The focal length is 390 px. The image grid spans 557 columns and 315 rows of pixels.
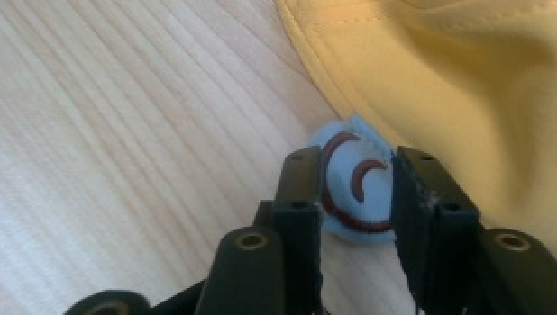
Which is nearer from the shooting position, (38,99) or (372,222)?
(372,222)

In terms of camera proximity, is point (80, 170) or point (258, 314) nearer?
point (258, 314)

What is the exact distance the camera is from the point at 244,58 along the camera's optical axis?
0.497ft

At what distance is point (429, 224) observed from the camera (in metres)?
0.07

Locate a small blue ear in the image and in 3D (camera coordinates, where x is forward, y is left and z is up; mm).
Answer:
(352,184), at (113, -22, -8)

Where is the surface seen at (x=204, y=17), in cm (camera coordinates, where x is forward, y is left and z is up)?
(15.6, 2.8, 5.4)

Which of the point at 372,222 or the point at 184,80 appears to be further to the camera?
the point at 184,80

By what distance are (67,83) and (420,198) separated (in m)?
0.12

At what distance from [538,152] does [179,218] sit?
115 mm

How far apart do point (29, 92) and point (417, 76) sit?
0.13m

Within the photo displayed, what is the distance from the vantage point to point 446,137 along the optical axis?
11.7cm

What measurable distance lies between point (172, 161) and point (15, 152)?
0.05 meters

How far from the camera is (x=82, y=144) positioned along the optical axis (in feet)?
0.44

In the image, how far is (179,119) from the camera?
14.0 cm

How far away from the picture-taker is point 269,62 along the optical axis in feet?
0.50

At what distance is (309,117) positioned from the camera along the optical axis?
0.15 m

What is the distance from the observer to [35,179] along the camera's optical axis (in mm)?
128

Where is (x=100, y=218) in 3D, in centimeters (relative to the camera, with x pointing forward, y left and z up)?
(12.6, 5.4, -1.9)
